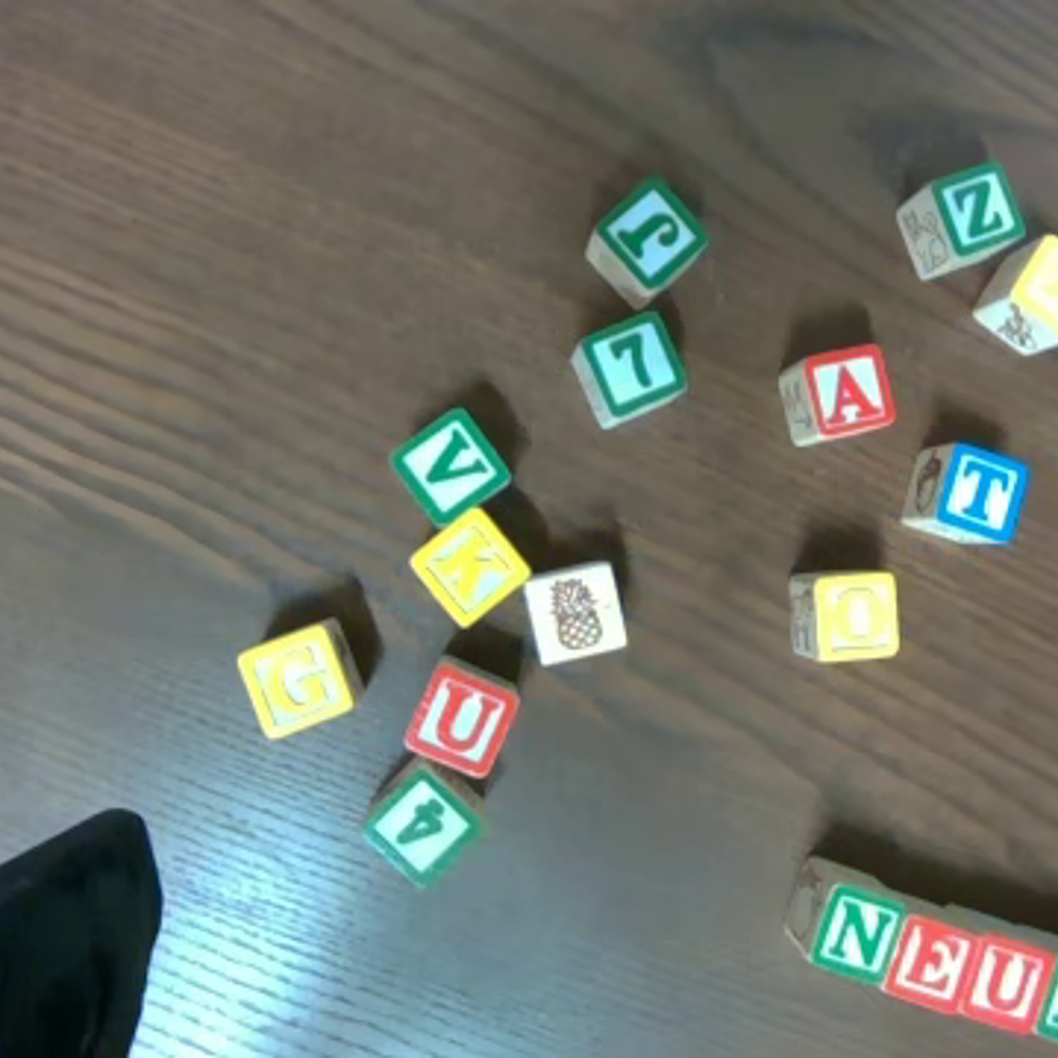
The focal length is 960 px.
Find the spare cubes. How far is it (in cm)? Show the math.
Position in the image: (841, 398)
Edge pixels: (785, 406), (888, 383)
Size in the image = √((888 - 785)² + (406 - 383)²) = 106 px
Real size ≈ 3.8 cm
Distance from the camera = focal length × real size / size in the image = 960 × 3.8 / 106 = 34.4 cm
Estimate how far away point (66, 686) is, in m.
0.331
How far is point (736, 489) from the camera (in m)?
0.364
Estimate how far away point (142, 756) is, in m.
0.334
